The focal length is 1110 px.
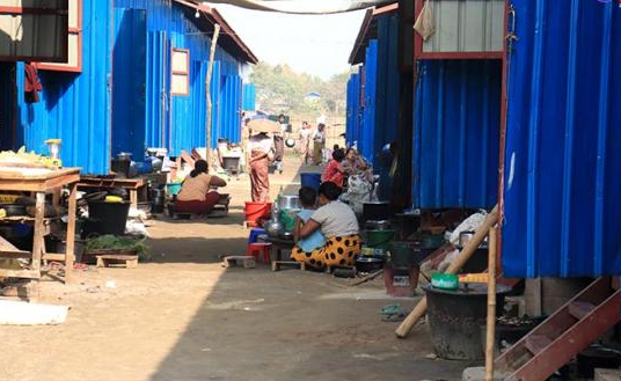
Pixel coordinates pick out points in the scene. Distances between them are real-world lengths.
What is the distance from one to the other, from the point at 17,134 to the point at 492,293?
9.36 m

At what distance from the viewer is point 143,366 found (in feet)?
23.3

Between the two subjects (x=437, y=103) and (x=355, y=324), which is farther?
(x=437, y=103)

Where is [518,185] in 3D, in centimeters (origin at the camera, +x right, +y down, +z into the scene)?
(114, -3, 608)

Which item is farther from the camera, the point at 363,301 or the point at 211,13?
the point at 211,13

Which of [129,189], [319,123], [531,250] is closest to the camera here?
[531,250]

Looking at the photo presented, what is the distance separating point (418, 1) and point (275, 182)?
1968 cm

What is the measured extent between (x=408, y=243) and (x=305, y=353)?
3.60m

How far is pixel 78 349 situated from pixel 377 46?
1213 centimetres

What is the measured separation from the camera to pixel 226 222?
17946mm

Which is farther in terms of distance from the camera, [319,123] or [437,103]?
[319,123]

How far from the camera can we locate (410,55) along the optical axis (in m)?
13.7

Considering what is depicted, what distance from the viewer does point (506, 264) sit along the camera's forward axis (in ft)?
20.0

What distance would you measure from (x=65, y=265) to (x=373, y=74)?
35.5 ft

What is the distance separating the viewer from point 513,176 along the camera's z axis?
6077mm

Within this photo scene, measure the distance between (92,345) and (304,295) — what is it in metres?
2.96

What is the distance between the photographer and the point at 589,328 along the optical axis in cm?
608

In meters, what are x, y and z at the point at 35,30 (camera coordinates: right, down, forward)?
(-3.10, -1.80, 12.50)

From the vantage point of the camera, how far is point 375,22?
2224 cm

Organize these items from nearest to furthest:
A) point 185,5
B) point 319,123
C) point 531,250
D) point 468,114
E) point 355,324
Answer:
point 531,250, point 355,324, point 468,114, point 185,5, point 319,123

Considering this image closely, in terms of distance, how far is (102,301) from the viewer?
31.6 feet

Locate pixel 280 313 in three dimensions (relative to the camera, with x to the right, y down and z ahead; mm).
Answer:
(-247, 1027, 9279)

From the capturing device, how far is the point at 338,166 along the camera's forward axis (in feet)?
59.9
